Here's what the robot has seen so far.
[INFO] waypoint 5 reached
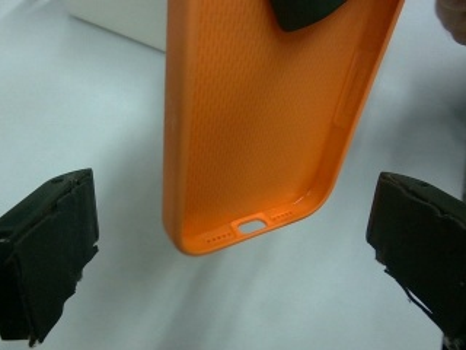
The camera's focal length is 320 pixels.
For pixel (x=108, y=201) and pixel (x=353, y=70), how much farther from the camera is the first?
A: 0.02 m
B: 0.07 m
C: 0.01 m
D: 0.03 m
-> B: 0.07 m
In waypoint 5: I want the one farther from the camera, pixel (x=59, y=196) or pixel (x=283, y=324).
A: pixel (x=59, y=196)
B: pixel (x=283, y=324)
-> B: pixel (x=283, y=324)
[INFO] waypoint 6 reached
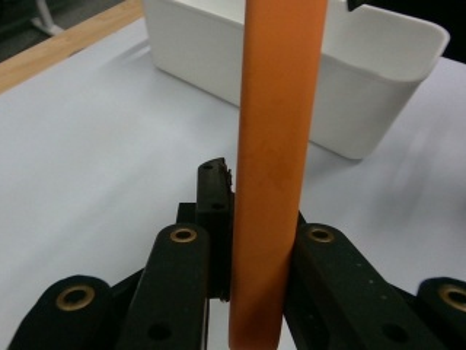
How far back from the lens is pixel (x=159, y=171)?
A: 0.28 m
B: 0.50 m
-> A: 0.28 m
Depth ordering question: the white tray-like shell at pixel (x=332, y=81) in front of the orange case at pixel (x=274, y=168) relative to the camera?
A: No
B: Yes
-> A: No
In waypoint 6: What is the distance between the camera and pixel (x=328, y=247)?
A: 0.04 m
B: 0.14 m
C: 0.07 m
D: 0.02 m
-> C: 0.07 m
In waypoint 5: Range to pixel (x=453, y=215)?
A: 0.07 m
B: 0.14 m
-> A: 0.07 m
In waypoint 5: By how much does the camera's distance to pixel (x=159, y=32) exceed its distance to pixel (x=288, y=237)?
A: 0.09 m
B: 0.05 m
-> B: 0.05 m
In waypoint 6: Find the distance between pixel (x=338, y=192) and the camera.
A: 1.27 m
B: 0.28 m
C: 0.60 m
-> B: 0.28 m
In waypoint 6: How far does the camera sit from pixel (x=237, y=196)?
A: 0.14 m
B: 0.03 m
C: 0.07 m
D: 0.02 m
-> C: 0.07 m
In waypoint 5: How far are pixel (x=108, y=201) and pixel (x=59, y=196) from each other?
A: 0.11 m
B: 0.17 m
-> B: 0.17 m
